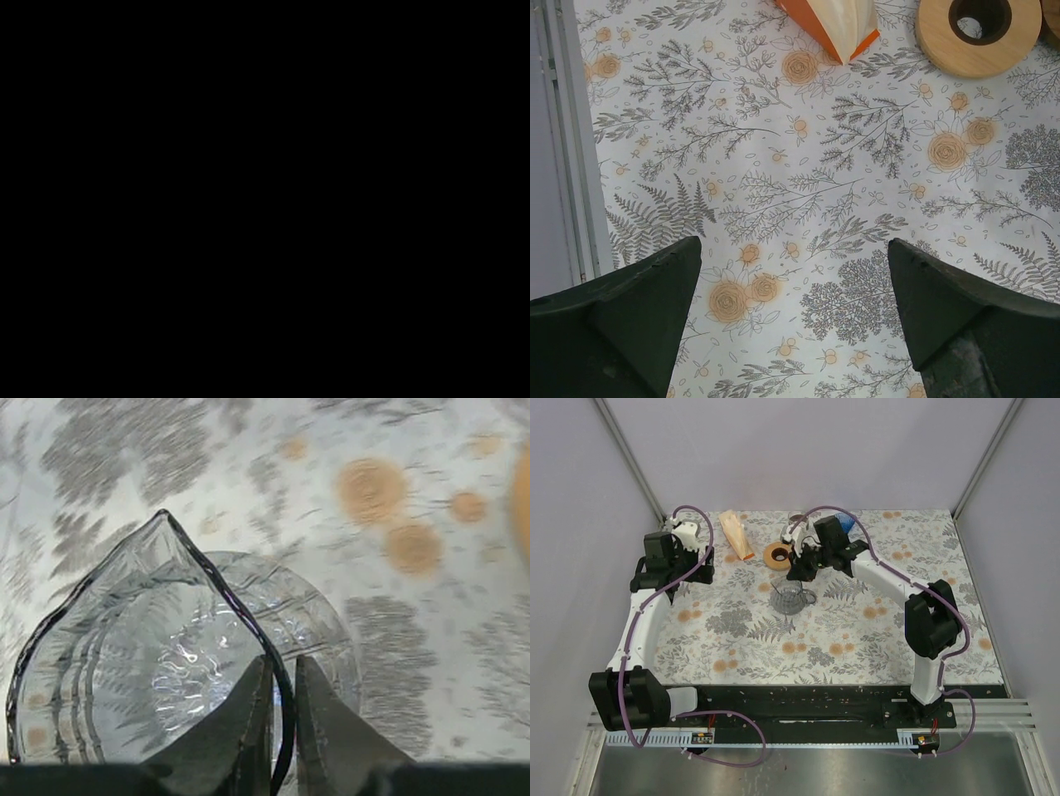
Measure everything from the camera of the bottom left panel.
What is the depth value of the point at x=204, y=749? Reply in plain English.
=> I'd say 3.3 inches.
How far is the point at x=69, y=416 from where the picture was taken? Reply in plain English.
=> About 13.7 inches.
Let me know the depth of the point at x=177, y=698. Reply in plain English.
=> 6.3 inches or so.
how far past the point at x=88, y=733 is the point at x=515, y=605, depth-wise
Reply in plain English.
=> The point at x=515, y=605 is farther by 5.4 inches.
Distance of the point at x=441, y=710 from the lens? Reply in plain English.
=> Approximately 11.3 inches.
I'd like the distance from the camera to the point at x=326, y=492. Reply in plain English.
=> Roughly 12.4 inches.
